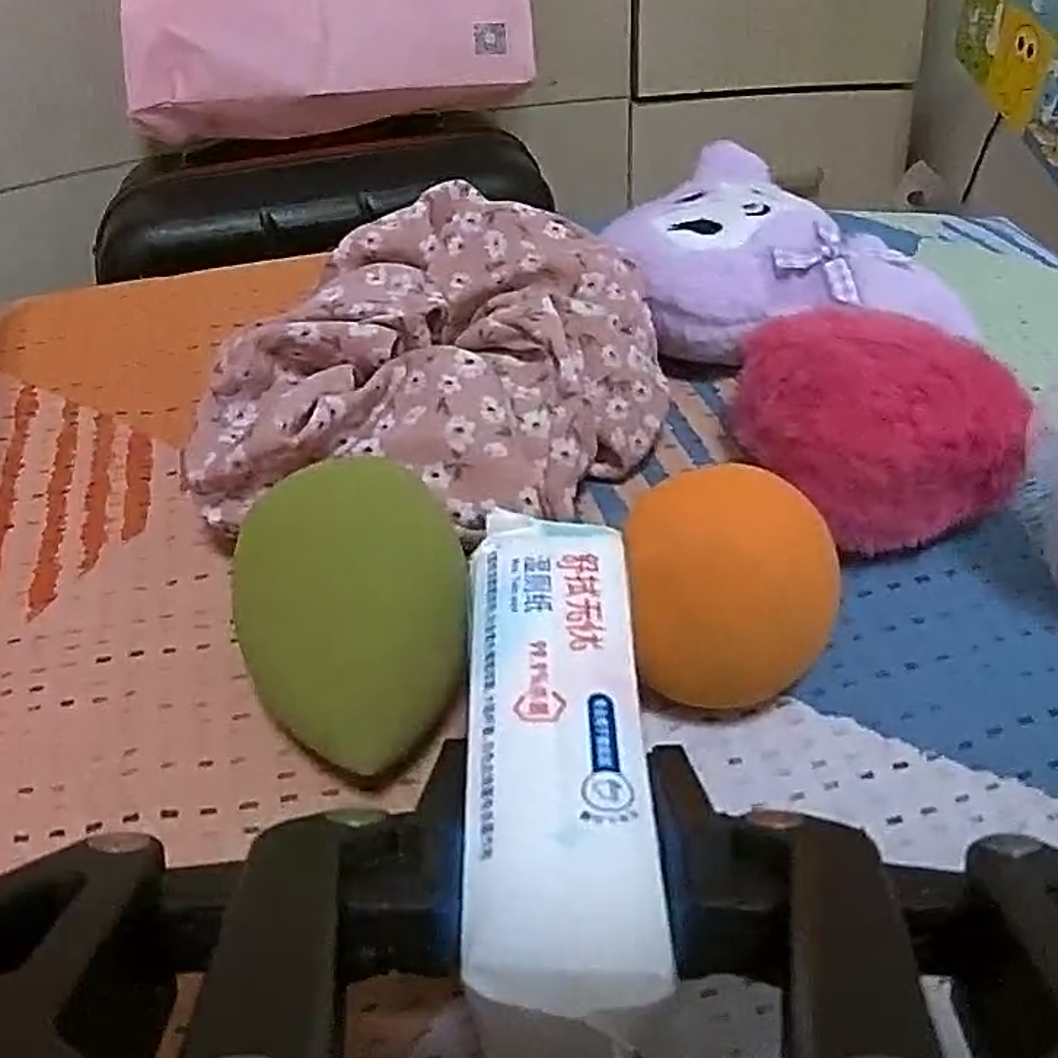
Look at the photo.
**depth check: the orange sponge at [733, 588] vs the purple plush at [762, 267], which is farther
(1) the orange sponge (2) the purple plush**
(2) the purple plush

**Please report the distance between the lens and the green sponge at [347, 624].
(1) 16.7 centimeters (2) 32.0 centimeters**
(1) 16.7 centimeters

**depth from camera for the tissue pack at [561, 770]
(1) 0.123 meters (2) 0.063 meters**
(1) 0.123 meters

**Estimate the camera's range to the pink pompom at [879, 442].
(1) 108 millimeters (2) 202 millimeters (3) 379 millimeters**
(2) 202 millimeters

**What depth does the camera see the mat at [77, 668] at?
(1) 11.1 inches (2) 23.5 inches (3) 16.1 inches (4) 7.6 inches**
(4) 7.6 inches

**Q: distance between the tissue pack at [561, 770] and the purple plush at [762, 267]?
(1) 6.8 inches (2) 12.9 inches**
(1) 6.8 inches

